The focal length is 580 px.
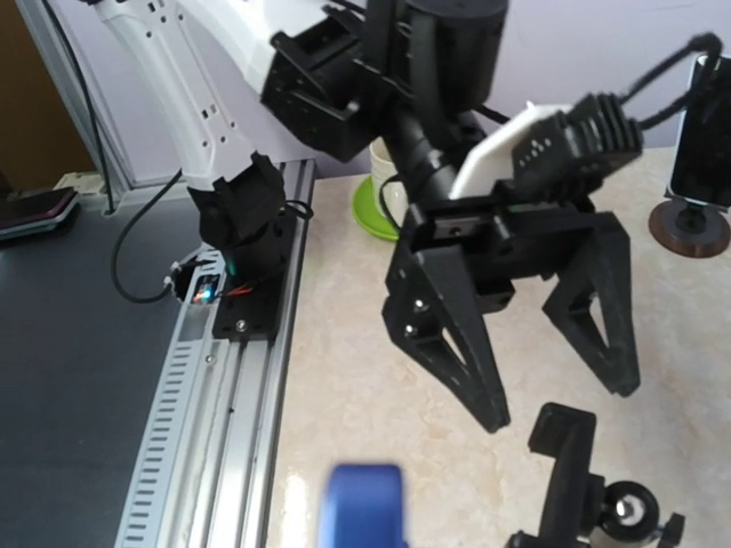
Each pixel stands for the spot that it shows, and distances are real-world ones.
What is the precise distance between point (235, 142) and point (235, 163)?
0.066 ft

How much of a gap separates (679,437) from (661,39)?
494 mm

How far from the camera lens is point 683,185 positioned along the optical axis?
548 millimetres

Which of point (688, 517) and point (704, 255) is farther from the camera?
point (704, 255)

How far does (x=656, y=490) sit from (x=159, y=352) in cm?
49.3

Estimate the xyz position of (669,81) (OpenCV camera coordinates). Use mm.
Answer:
(408, -254, 693)

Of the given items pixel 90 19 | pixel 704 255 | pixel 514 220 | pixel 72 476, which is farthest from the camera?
pixel 90 19

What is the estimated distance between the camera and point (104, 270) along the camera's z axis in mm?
713

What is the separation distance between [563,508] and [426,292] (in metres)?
0.104

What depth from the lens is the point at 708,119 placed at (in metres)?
0.513

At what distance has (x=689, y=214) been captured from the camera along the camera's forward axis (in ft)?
1.965

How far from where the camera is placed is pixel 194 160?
0.515 m

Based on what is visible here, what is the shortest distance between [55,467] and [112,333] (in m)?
0.168

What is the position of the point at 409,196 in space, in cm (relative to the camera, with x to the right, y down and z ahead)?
(2.8, -4.3, 32.3)

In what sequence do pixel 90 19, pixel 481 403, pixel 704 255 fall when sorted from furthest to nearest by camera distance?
1. pixel 90 19
2. pixel 704 255
3. pixel 481 403

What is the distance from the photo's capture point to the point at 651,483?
1.382 feet

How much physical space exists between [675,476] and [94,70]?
0.803m

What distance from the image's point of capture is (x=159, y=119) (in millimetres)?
771

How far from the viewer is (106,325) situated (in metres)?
0.641

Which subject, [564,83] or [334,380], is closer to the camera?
[334,380]

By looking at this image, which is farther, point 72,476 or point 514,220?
point 72,476

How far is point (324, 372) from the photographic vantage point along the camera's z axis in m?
0.553

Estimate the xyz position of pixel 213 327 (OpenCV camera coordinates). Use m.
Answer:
(-0.155, 0.055, 0.604)
